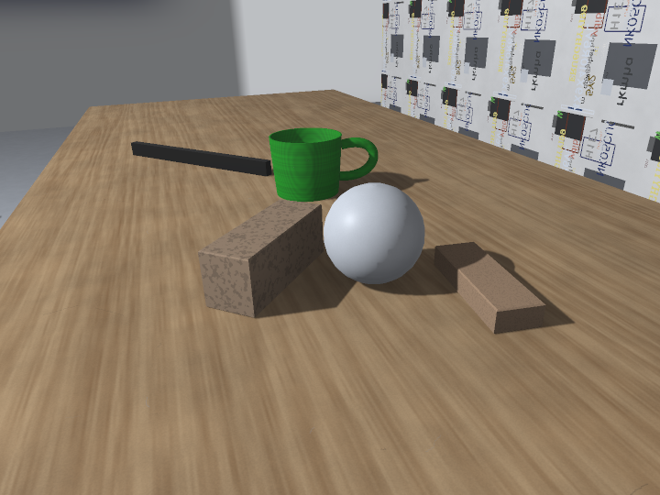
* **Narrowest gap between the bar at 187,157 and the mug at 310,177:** 1.7 in
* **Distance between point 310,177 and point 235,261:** 8.1 in
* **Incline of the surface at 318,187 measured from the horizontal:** 85 deg
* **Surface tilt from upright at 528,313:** 0 deg
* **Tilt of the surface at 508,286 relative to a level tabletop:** 0 deg
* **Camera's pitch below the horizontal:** 25 deg
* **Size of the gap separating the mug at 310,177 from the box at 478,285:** 6.6 in
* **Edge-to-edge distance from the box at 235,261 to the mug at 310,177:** 4.0 in
